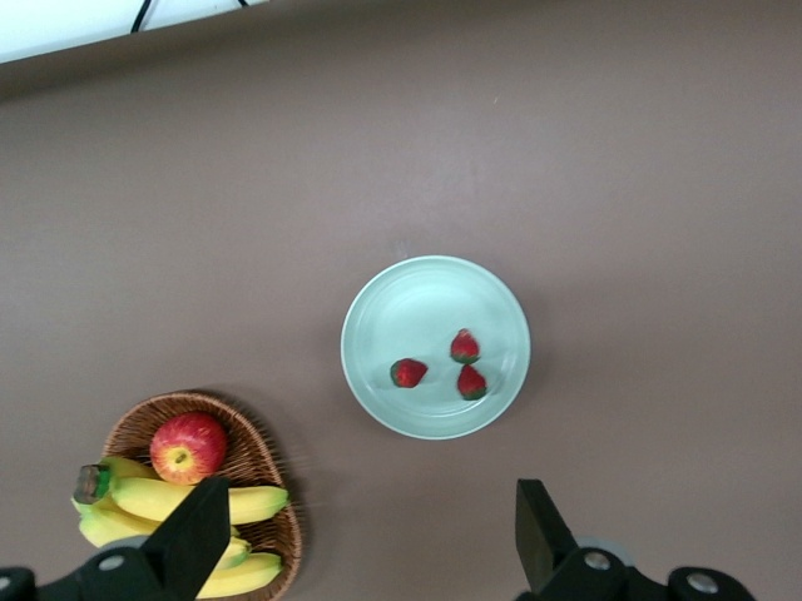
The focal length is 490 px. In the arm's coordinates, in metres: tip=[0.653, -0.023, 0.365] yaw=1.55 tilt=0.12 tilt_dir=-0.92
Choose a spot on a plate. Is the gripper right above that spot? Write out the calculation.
Plate: pixel (414, 307)
Spot straight below the gripper: (427, 308)
Offset right in the image ≈ -0.014 m
Offset up in the image ≈ 0.002 m
Image right, in the arm's axes = (cos(yaw), sin(yaw)) = (cos(1.55), sin(1.55)) = (0.021, 1.000)
Image up, in the arm's axes = (-sin(yaw), cos(yaw)) = (-1.000, 0.021)
Move = offset right * image right + offset up * image up = -0.014 * (0.021, 1.000) + 0.002 * (-1.000, 0.021) = (-0.002, -0.014) m
Goal = tip + move = (0.653, -0.023) + (-0.002, -0.014) = (0.651, -0.037) m
Length of the move = sqrt((-0.002)^2 + (-0.014)^2) = 0.014 m
Lined up (within 0.02 m)? 0.014 < 0.02, so yes
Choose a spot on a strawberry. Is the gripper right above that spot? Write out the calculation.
Strawberry: pixel (471, 385)
Spot straight below the gripper: (427, 308)
Offset right in the image ≈ 0.048 m
Offset up in the image ≈ -0.077 m
Image right, in the arm's axes = (cos(yaw), sin(yaw)) = (cos(1.55), sin(1.55)) = (0.021, 1.000)
Image up, in the arm's axes = (-sin(yaw), cos(yaw)) = (-1.000, 0.021)
Move = offset right * image right + offset up * image up = 0.048 * (0.021, 1.000) + (-0.077) * (-1.000, 0.021) = (0.078, 0.046) m
Goal = tip + move = (0.653, -0.023) + (0.078, 0.046) = (0.731, 0.023) m
Length of the move = sqrt(0.078^2 + 0.046^2) = 0.091 m
Lined up (within 0.02 m)? 0.091 >= 0.02, so no
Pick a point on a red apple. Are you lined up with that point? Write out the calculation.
Red apple: pixel (188, 445)
Spot straight below the gripper: (427, 308)
Offset right in the image ≈ -0.245 m
Offset up in the image ≈ -0.132 m
Image right, in the arm's axes = (cos(yaw), sin(yaw)) = (cos(1.55), sin(1.55)) = (0.021, 1.000)
Image up, in the arm's axes = (-sin(yaw), cos(yaw)) = (-1.000, 0.021)
Move = offset right * image right + offset up * image up = -0.245 * (0.021, 1.000) + (-0.132) * (-1.000, 0.021) = (0.127, -0.248) m
Goal = tip + move = (0.653, -0.023) + (0.127, -0.248) = (0.780, -0.271) m
Length of the move = sqrt(0.127^2 + (-0.248)^2) = 0.279 m
Lined up (within 0.02 m)? 0.279 >= 0.02, so no
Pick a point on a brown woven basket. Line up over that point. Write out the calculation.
Brown woven basket: pixel (252, 463)
Spot straight below the gripper: (427, 308)
Offset right in the image ≈ -0.202 m
Offset up in the image ≈ -0.179 m
Image right, in the arm's axes = (cos(yaw), sin(yaw)) = (cos(1.55), sin(1.55)) = (0.021, 1.000)
Image up, in the arm's axes = (-sin(yaw), cos(yaw)) = (-1.000, 0.021)
Move = offset right * image right + offset up * image up = -0.202 * (0.021, 1.000) + (-0.179) * (-1.000, 0.021) = (0.175, -0.206) m
Goal = tip + move = (0.653, -0.023) + (0.175, -0.206) = (0.828, -0.229) m
Length of the move = sqrt(0.175^2 + (-0.206)^2) = 0.270 m
Lined up to begin with (within 0.02 m)? 0.270 >= 0.02, so no
